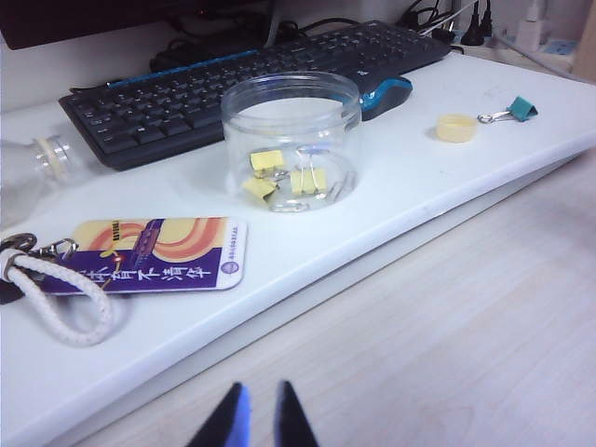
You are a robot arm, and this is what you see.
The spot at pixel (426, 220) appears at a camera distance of 30.4 cm.
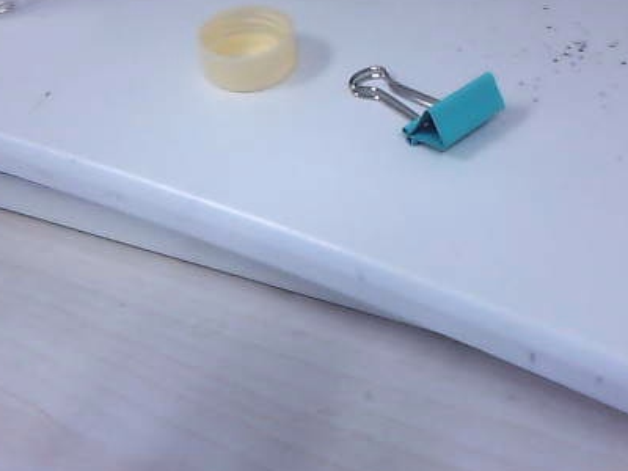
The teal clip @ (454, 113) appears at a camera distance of 20.1 cm.
